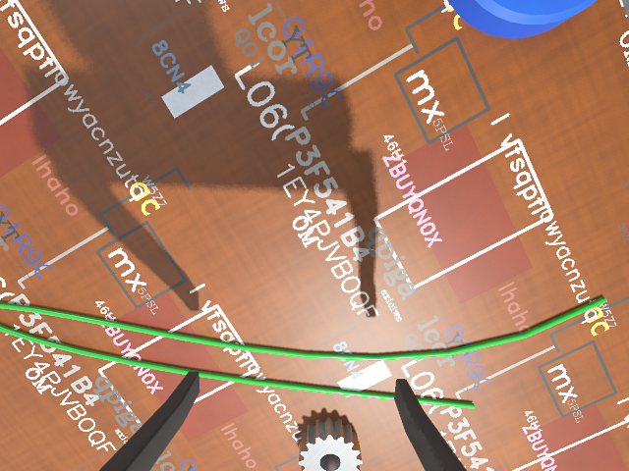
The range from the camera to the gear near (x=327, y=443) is 20.9 cm.
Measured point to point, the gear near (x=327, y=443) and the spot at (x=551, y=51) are 25.9 cm apart.
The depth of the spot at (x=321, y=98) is 18.5 cm.
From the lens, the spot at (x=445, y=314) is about 20.9 cm away.
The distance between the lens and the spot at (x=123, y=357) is 21.5 cm.
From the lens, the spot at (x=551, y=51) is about 18.0 cm away.
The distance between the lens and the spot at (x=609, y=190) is 19.4 cm.
